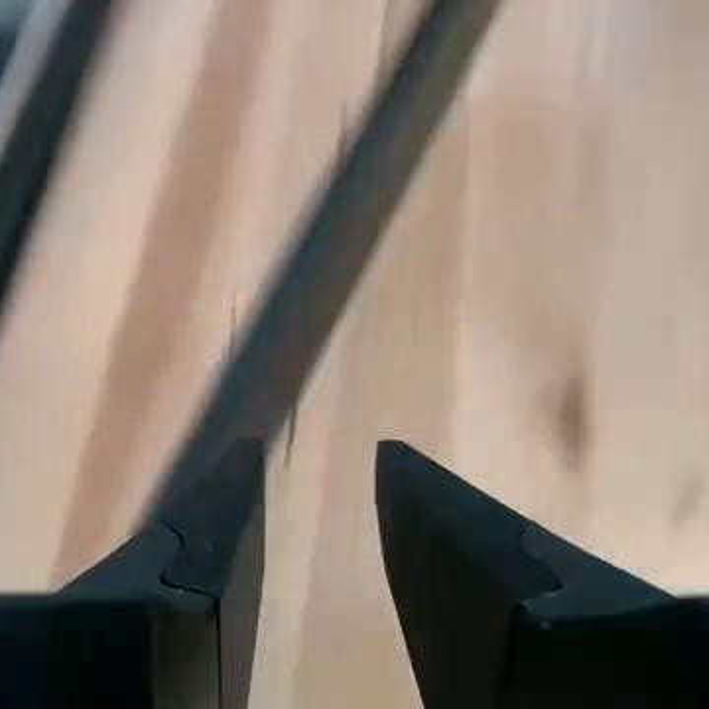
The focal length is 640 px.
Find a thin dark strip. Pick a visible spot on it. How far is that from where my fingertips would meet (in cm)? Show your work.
Where the fingertips would meet: at (332, 472), depth ~ 11.0 cm
Thin dark strip: at (264, 375), depth ~ 23.9 cm
Forward = object depth - fingertip depth = 23.9 - 11.0 = 12.9 cm
Right of the fingertips ~ -1.3 cm
Down from the fingertips ~ -1.4 cm
Straight-line distance = sqrt(forward**2 + right**2 + down**2) = sqrt(12.9**2 + (-1.3)**2 + (-1.4)**2) = 13.0 cm
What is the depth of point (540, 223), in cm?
25.0
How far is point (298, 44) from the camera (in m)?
0.313
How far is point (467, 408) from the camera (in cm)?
22.3
